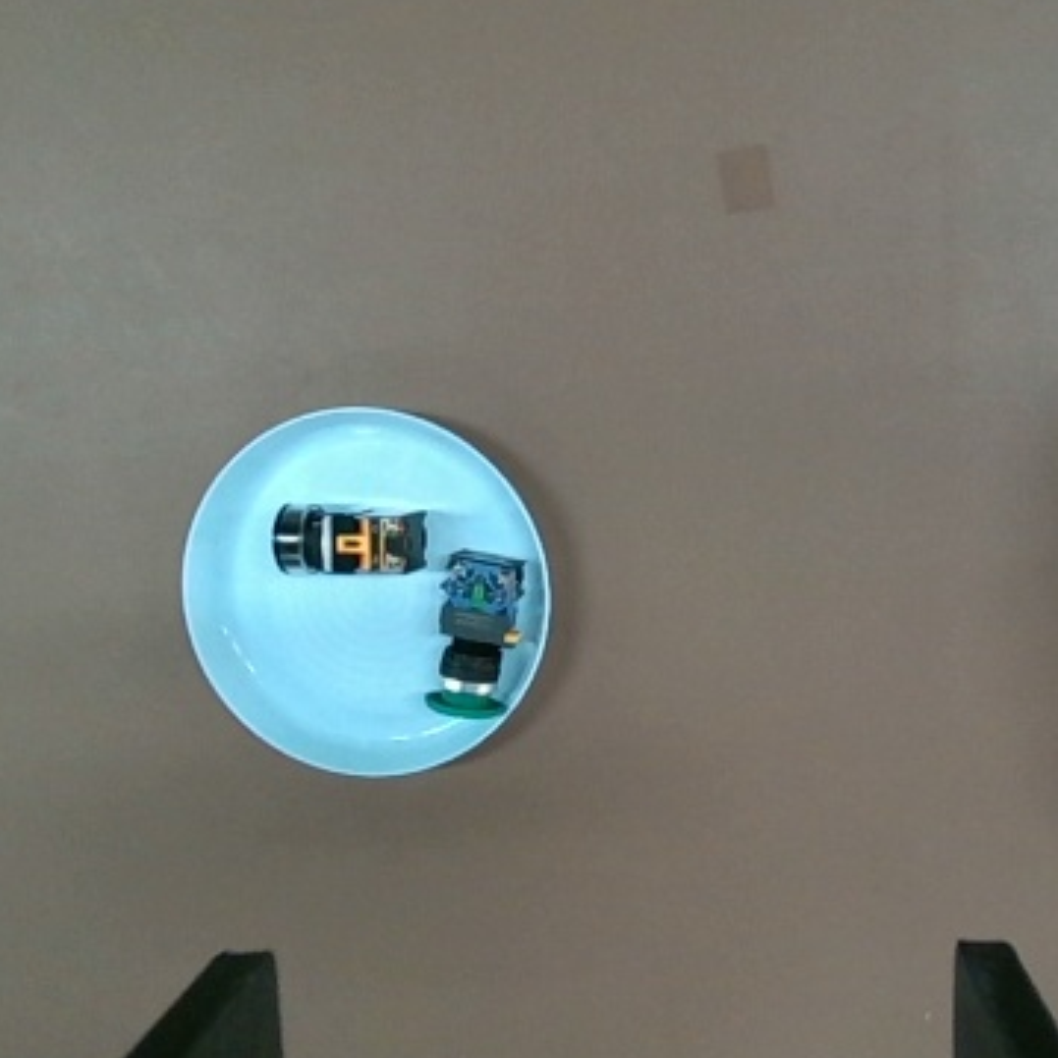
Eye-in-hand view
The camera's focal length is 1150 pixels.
Can you estimate how wide the plate at pixel (322,658) actually is (m)? -> 0.184 m, roughly.
Can you tell how far the plate at pixel (322,658) is from the camera (m)? -> Roughly 0.588 m.
